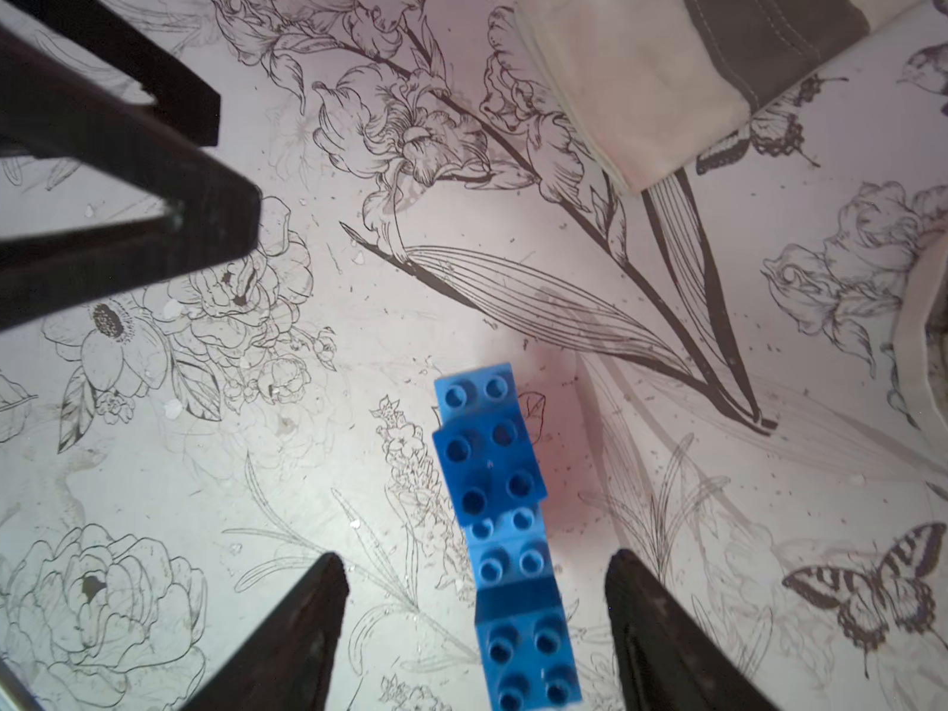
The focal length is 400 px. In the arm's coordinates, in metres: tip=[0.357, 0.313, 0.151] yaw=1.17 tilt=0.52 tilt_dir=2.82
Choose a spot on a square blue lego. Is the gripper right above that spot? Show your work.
Square blue lego: pixel (482, 442)
Spot straight below the gripper: (483, 520)
Offset right in the image ~ -0.001 m
Offset up in the image ~ 0.023 m
Image right, in the arm's axes = (cos(yaw), sin(yaw)) = (cos(1.17), sin(1.17)) = (0.390, 0.921)
Image up, in the arm's axes = (-sin(yaw), cos(yaw)) = (-0.921, 0.390)
Move = offset right * image right + offset up * image up = -0.001 * (0.390, 0.921) + 0.023 * (-0.921, 0.390) = (-0.022, 0.008) m
Target = tip + move = (0.357, 0.313) + (-0.022, 0.008) = (0.335, 0.321) m
Length of the move = sqrt((-0.022)**2 + 0.008**2) = 0.023 m
Lined up (within 0.02 m)? 0.023 >= 0.02, so no
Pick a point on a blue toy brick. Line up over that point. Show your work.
Blue toy brick: pixel (522, 638)
Spot straight below the gripper: (483, 520)
Offset right in the image ~ 0.013 m
Offset up in the image ~ -0.039 m
Image right, in the arm's axes = (cos(yaw), sin(yaw)) = (cos(1.17), sin(1.17)) = (0.390, 0.921)
Image up, in the arm's axes = (-sin(yaw), cos(yaw)) = (-0.921, 0.390)
Move = offset right * image right + offset up * image up = 0.013 * (0.390, 0.921) + (-0.039) * (-0.921, 0.390) = (0.041, -0.003) m
Target = tip + move = (0.357, 0.313) + (0.041, -0.003) = (0.398, 0.310) m
Length of the move = sqrt(0.041**2 + (-0.003)**2) = 0.041 m
Lined up already (within 0.02 m)? 0.041 >= 0.02, so no
